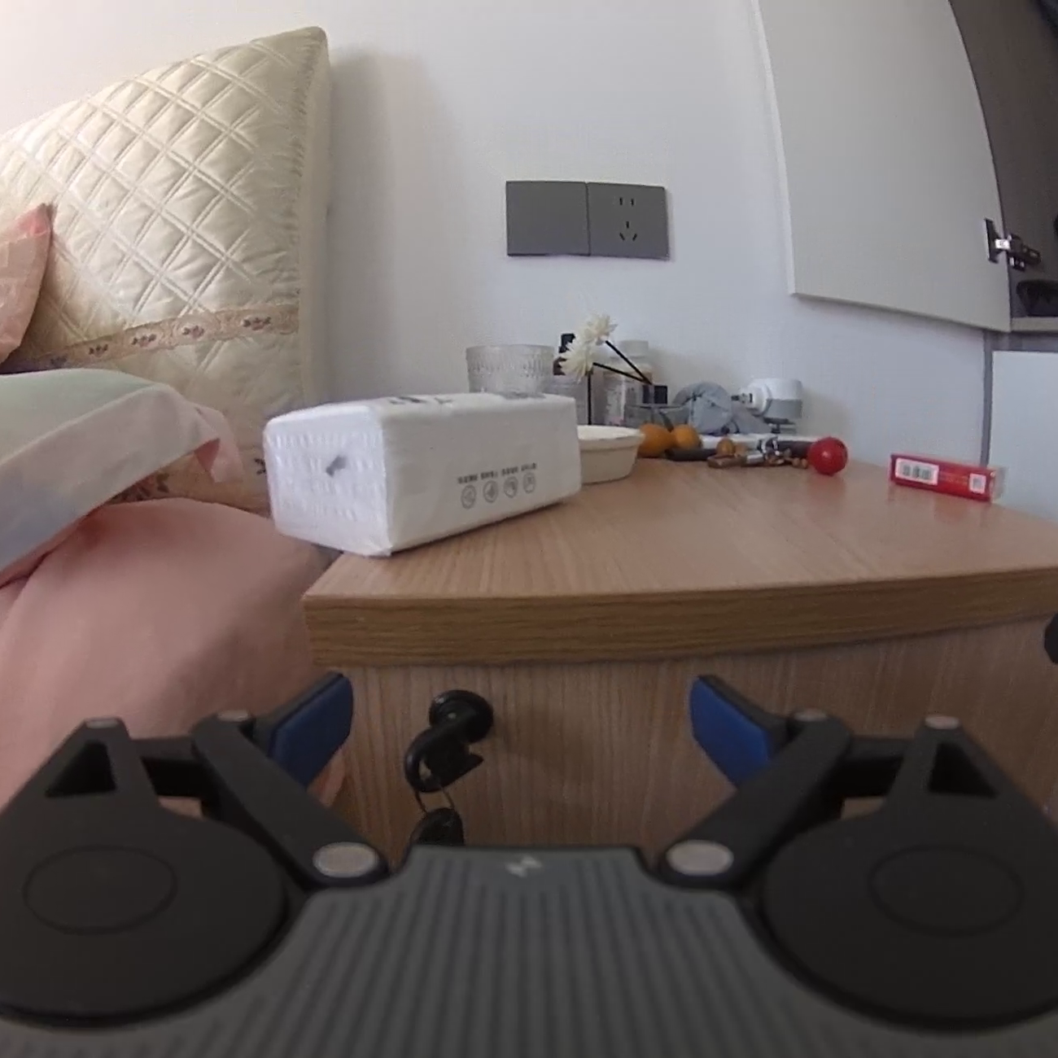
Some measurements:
Left or right: which way does the red box at [919, 472] travel to reach the pink cover at [163, 615] in this shot? Format: JSON

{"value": "left"}

With the gripper camera view in mind, would the white tissue pack be narrower than 31mm? Format: JSON

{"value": false}

The pink cover at [163, 615]: which way does the white tissue pack have to move to get there, right or left? Format: JSON

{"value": "left"}

would the white tissue pack travel farther from the camera or closer to it on its way to the red box at [919, 472]? Format: JSON

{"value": "farther"}

